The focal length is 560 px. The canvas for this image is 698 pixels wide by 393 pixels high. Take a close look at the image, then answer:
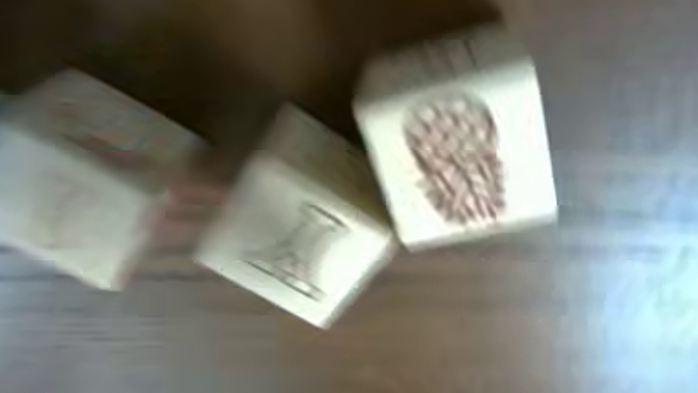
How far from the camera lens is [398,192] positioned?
0.342ft

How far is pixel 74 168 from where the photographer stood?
112mm

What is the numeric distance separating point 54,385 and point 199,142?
0.11 meters

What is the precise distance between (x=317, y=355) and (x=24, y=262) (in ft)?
0.29

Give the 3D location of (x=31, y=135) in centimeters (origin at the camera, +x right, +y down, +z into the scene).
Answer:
(-6.0, -1.1, 11.0)

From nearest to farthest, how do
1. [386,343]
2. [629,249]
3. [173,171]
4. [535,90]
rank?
[535,90], [173,171], [629,249], [386,343]

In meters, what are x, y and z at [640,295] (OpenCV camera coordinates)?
(0.080, 0.027, 0.147)

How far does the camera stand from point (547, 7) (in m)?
0.12

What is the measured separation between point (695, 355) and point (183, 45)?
16.2 centimetres

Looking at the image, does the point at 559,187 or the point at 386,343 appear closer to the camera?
the point at 559,187

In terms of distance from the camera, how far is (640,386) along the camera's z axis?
0.529ft

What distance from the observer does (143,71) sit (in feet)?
0.45

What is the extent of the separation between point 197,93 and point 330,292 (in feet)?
0.19

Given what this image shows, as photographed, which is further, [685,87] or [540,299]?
[540,299]

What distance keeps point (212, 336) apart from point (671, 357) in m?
0.14

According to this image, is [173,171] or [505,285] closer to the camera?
[173,171]

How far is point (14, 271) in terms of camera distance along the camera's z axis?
0.554 ft

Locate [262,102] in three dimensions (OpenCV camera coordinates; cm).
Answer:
(-2.0, -2.2, 13.6)

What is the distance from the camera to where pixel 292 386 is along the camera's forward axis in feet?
0.58

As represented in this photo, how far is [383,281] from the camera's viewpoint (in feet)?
0.51

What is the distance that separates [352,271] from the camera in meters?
0.12

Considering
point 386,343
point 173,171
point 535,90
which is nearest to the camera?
point 535,90
